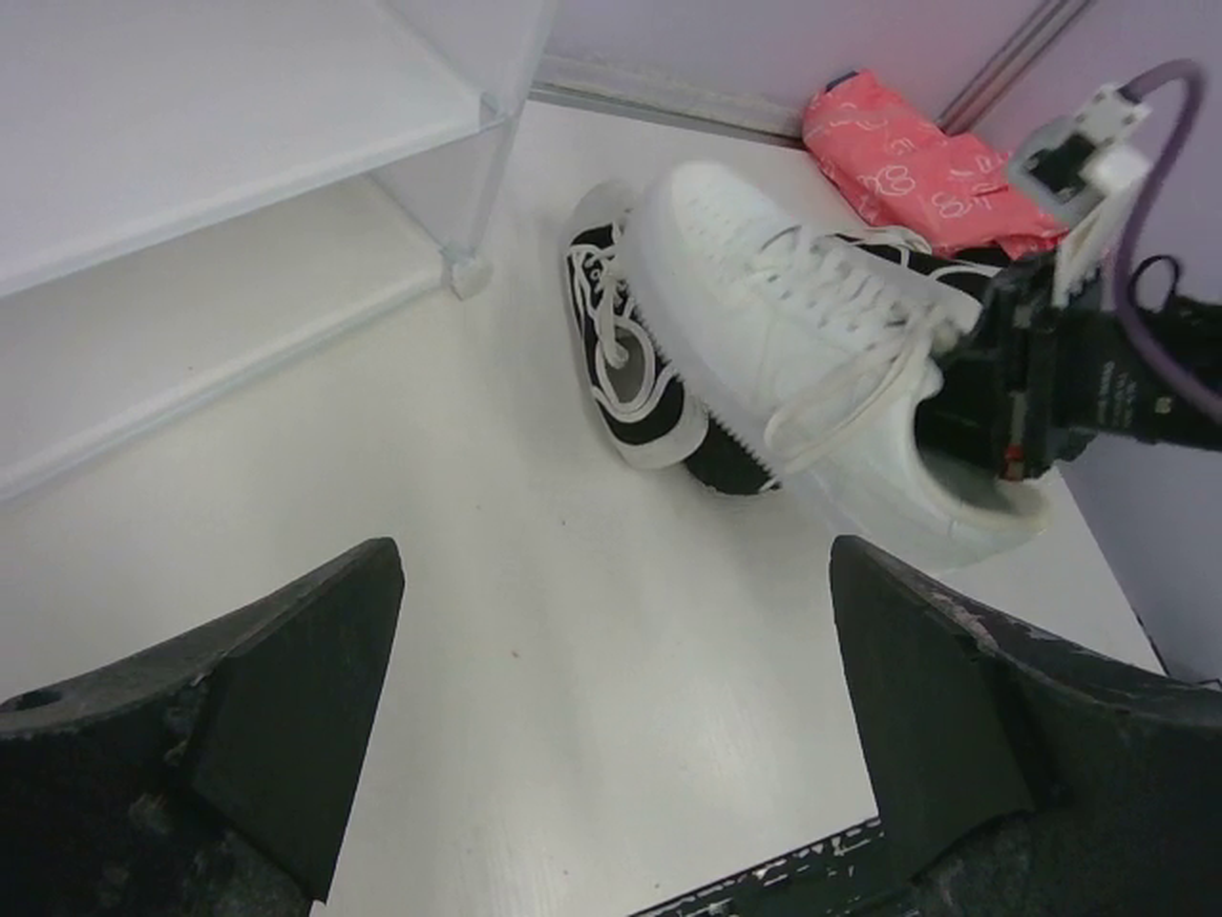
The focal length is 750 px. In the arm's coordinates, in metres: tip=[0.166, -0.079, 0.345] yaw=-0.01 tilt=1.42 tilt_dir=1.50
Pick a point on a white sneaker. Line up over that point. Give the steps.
White sneaker: pixel (804, 339)
Going straight down, the gripper lands at: (376, 769)
Error right in the picture ≈ 0.159 m
Error up in the picture ≈ 0.192 m
Picture right, in the arm's axes = (cos(yaw), sin(yaw)) = (cos(-0.01), sin(-0.01)) = (1.000, -0.010)
Picture up, in the arm's axes = (-sin(yaw), cos(yaw)) = (0.010, 1.000)
Move = error right * picture right + error up * picture up = 0.159 * (1.000, -0.010) + 0.192 * (0.010, 1.000) = (0.161, 0.190) m
Goal = tip + move = (0.166, -0.079) + (0.161, 0.190) = (0.327, 0.111) m
Distance to move = sqrt(0.161^2 + 0.190^2) = 0.249 m
Lined up before the move (within 0.02 m)? 0.249 >= 0.02, so no
